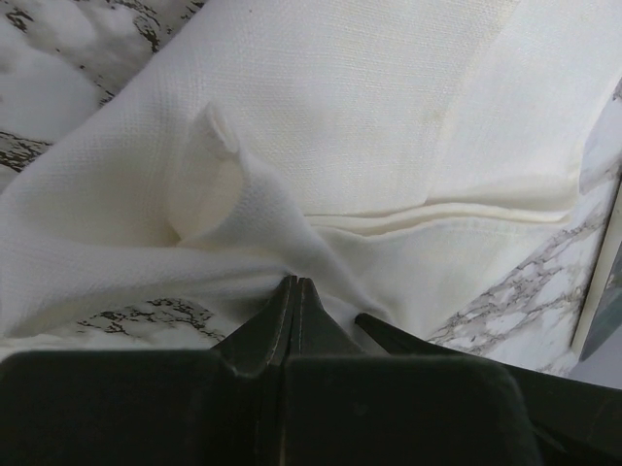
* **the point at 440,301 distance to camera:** 23.0 centimetres
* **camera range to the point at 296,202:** 14.1 centimetres
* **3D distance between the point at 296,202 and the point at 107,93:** 6.9 centimetres
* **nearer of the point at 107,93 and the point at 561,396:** The point at 107,93
